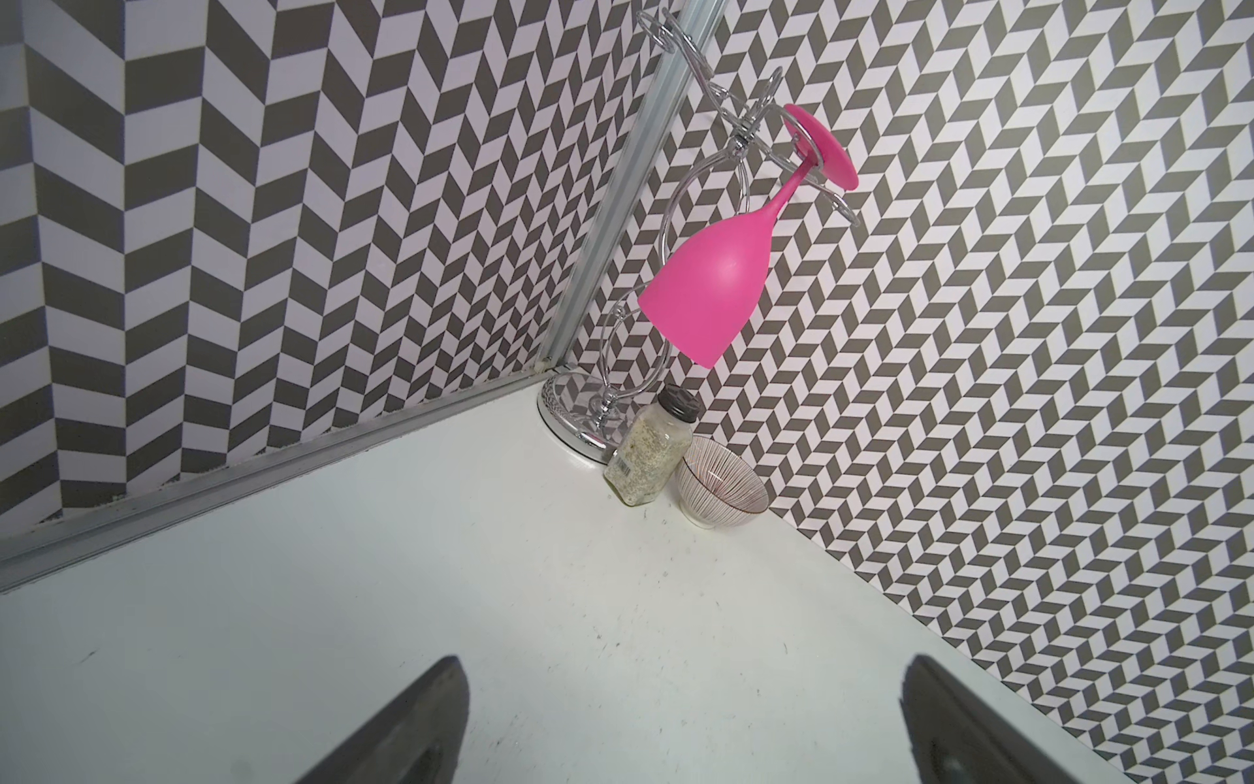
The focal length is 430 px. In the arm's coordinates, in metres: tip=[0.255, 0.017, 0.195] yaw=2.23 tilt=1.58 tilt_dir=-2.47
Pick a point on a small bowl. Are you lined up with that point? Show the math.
Small bowl: pixel (707, 504)
Spot straight below the gripper: below the picture
Gap right in the picture ≈ 0.120 m
Gap up in the picture ≈ 0.310 m
Picture right, in the arm's axes = (cos(yaw), sin(yaw)) = (cos(2.23), sin(2.23)) = (-0.612, 0.790)
Picture up, in the arm's axes = (-sin(yaw), cos(yaw)) = (-0.790, -0.612)
Move = gap right × picture right + gap up × picture up = 0.120 × (-0.612, 0.790) + 0.310 × (-0.790, -0.612) = (-0.318, -0.095) m
New position = tip + move = (0.255, 0.017) + (-0.318, -0.095) = (-0.063, -0.078) m
Length of the move = √((-0.318)² + (-0.095)²) = 0.332 m
Lined up (within 0.02 m)? 0.332 ≥ 0.02, so no
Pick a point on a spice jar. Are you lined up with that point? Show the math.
Spice jar: pixel (646, 458)
Spot straight below the gripper: below the picture
Gap right in the picture ≈ 0.041 m
Gap up in the picture ≈ 0.302 m
Picture right, in the arm's axes = (cos(yaw), sin(yaw)) = (cos(2.23), sin(2.23)) = (-0.612, 0.790)
Picture up, in the arm's axes = (-sin(yaw), cos(yaw)) = (-0.790, -0.612)
Move = gap right × picture right + gap up × picture up = 0.041 × (-0.612, 0.790) + 0.302 × (-0.790, -0.612) = (-0.264, -0.152) m
New position = tip + move = (0.255, 0.017) + (-0.264, -0.152) = (-0.009, -0.135) m
Length of the move = √((-0.264)² + (-0.152)²) = 0.305 m
Lined up (within 0.02 m)? 0.305 ≥ 0.02, so no
